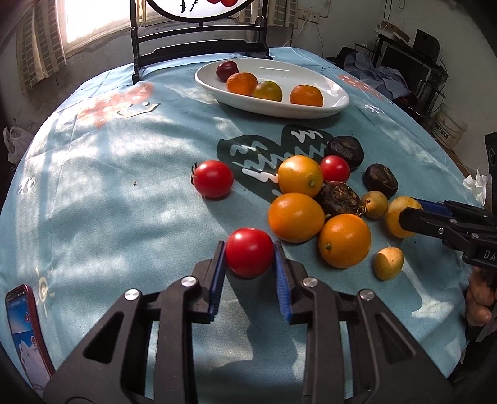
If a portrait-mode effect kept the foreground crisp and blurred the background, which of the greenish citrus or the shrivelled dark fruit located at (x=340, y=199) would end up sharper?
A. the greenish citrus B. the shrivelled dark fruit
B. the shrivelled dark fruit
With y measured upward from the image's bottom edge, is the y of the greenish citrus greater than the y of the red tomato located at (x=249, y=256)?
A. no B. yes
B. yes
If the camera may only move in a straight line, which of the small yellow-green fruit located at (x=375, y=204) or the dark red fruit located at (x=227, y=69) is the longer trip to bump?
A. the small yellow-green fruit B. the dark red fruit
B. the dark red fruit
To push the small tan fruit located at (x=388, y=263) toward the dark red fruit located at (x=227, y=69), which side of the small tan fruit located at (x=388, y=263) does my hand go on, right or left, from the camera's view?
A. right B. left
A. right
A curtain drawn sideways across the camera's view hides the small tan fruit located at (x=388, y=263) sooner than the greenish citrus. Was it drawn from the right or left?
A. right B. left
A. right
Suppose a cable pulls the small tan fruit located at (x=388, y=263) and the greenish citrus toward the lens at the same speed. Does the greenish citrus arrive first?
A. no B. yes
A. no
